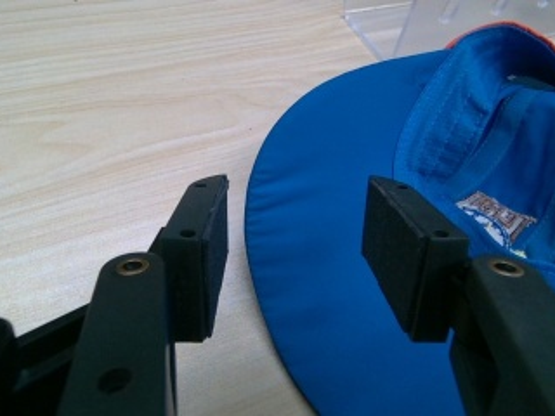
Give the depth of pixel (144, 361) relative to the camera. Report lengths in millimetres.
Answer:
51
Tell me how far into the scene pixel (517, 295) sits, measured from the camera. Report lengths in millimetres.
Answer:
65
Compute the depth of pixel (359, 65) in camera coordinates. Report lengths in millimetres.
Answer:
236
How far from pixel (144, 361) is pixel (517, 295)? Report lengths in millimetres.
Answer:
61
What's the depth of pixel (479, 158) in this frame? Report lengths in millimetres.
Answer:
190
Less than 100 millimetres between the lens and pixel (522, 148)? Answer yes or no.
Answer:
No.
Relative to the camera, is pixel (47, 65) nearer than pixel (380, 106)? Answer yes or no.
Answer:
No.
